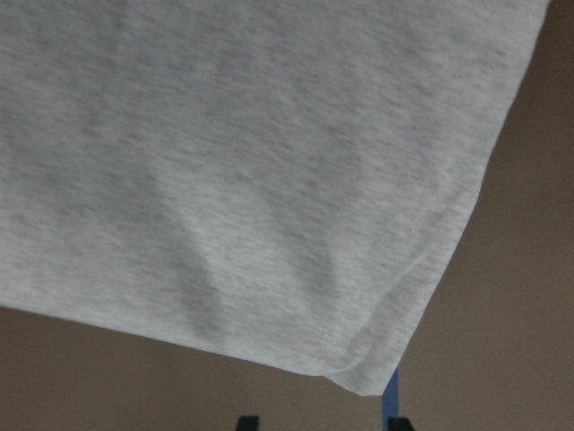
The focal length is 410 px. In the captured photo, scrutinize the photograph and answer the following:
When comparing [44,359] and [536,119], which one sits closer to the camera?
[536,119]

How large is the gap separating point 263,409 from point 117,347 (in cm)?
8.5

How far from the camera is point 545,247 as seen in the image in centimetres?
19.9

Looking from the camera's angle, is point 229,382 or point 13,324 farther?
point 229,382

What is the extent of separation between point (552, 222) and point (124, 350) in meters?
0.214

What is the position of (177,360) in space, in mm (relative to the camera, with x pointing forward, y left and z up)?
(209, 56, -74)

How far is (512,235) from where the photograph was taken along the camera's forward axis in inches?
7.64

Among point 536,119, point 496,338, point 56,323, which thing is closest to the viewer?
point 536,119

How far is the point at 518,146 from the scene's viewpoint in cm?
17.8

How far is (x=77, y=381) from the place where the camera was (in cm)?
21.0

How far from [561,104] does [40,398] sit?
28.2cm

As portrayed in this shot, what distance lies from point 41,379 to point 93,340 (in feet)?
0.123

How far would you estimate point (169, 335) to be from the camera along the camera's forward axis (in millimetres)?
193

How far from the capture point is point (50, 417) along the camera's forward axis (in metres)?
0.218

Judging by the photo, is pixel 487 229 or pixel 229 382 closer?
pixel 487 229

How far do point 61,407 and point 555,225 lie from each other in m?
0.263

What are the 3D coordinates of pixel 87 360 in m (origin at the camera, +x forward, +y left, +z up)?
(0.205, 0.099, -0.072)

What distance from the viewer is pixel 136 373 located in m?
0.210

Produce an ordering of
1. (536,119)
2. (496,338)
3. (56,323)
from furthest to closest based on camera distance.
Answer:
(496,338) > (56,323) > (536,119)

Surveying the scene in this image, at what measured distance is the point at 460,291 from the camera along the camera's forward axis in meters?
0.204

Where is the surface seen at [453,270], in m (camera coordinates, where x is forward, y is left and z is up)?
(0.200, -0.080, -0.027)

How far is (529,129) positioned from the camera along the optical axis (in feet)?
0.575
